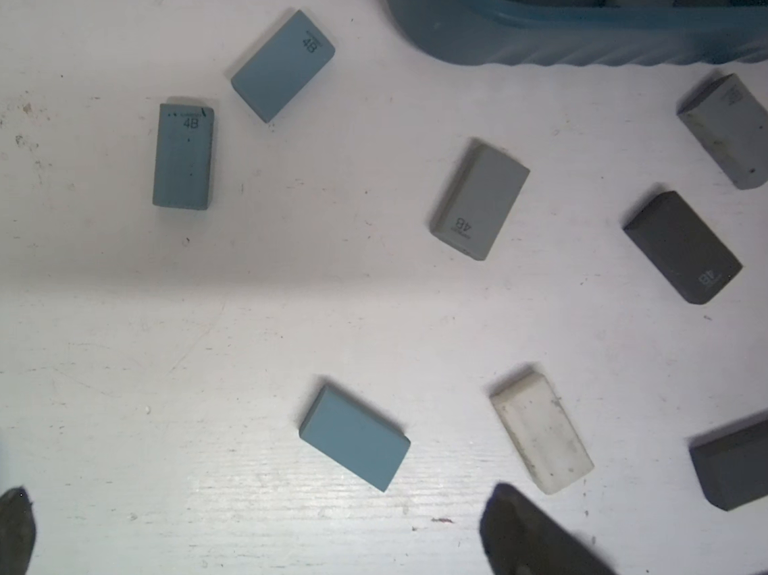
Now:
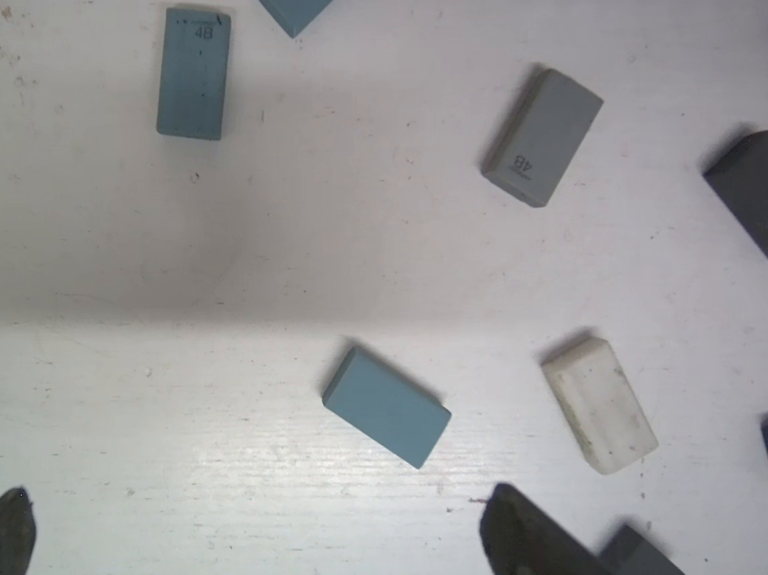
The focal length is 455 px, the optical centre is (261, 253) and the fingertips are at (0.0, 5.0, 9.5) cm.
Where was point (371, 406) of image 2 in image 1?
[341, 436]
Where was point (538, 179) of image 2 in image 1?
[476, 238]
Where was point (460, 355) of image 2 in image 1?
[418, 390]
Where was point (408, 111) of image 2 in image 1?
[366, 181]
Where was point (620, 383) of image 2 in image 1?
[557, 412]
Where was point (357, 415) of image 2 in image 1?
[329, 445]
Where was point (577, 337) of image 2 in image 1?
[520, 372]
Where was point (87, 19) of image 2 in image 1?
[94, 112]
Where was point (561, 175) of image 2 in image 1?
[497, 234]
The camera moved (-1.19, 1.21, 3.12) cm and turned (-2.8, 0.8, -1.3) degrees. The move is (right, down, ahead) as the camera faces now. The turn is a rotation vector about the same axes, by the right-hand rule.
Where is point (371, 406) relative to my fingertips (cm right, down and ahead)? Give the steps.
Match in image 1: (341, 436)
Lens distortion: small
Corrected for the turn = (341, 436) rotated by (2.8, -0.8, 1.3) degrees = (329, 412)
Parallax in x = 329 - 371 = -42 px
Pixels from centre = 329 - 261 = 68 px
Depth = (focal length * move right - pixels from centre * move ahead) / parallax = (455 * (-1.19) - 68 * 3.12) / (-42) = (-541.45 - 212.16) / (-42) = -753.61 / (-42) = 17.9 cm
Right of the camera ≈ 4.3 cm
Down from the camera ≈ 5.6 cm
From the fingertips = (right, down, depth) - fingertips = (4.3, 5.6, 17.9) - (0.0, 5.0, 9.5) = (4.3, 0.6, 8.4) cm
Would the fingertips close on that exact spot? no
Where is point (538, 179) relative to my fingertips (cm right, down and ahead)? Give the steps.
Match in image 1: (476, 238)
Lens distortion: small
Corrected for the turn = (476, 238) rotated by (2.8, -0.8, 1.3) degrees = (469, 221)
Parallax in x = 469 - 538 = -69 px
Pixels from centre = 469 - 261 = 208 px
Depth = (focal length * move right - pixels from centre * move ahead) / parallax = (455 * (-1.19) - 208 * 3.12) / (-69) = (-541.45 - 648.96) / (-69) = -1190.41 / (-69) = 17.3 cm
Right of the camera ≈ 10.6 cm
Down from the camera ≈ -2.6 cm
From the fingertips = (right, down, depth) - fingertips = (10.6, -2.6, 17.3) - (0.0, 5.0, 9.5) = (10.6, -7.6, 7.8) cm
Would the fingertips close on that exact spot? no
